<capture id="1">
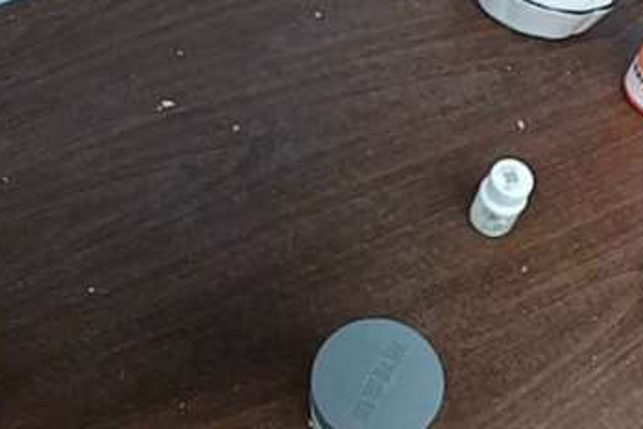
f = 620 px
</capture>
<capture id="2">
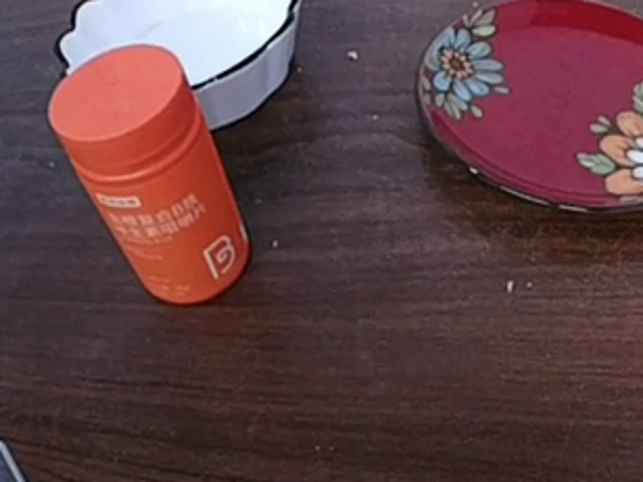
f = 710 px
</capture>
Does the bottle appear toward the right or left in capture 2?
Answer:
left
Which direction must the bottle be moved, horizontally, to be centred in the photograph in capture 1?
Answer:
left
